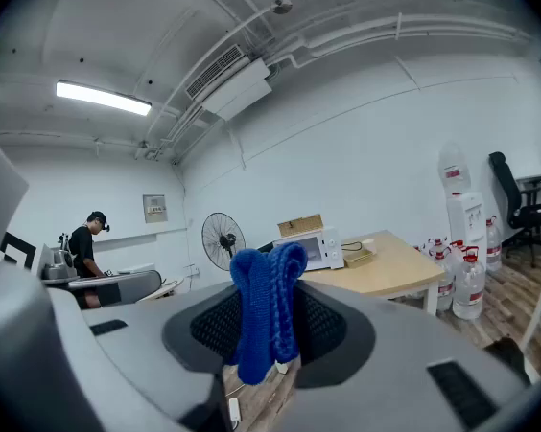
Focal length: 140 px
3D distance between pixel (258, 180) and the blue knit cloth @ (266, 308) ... 6.9 feet.
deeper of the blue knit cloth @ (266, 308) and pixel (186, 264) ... Pixel (186, 264).
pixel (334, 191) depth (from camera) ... 5.3 feet.
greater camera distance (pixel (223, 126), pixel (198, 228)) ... Pixel (198, 228).
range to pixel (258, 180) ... 6.9 feet.
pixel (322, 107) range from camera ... 5.2 feet.
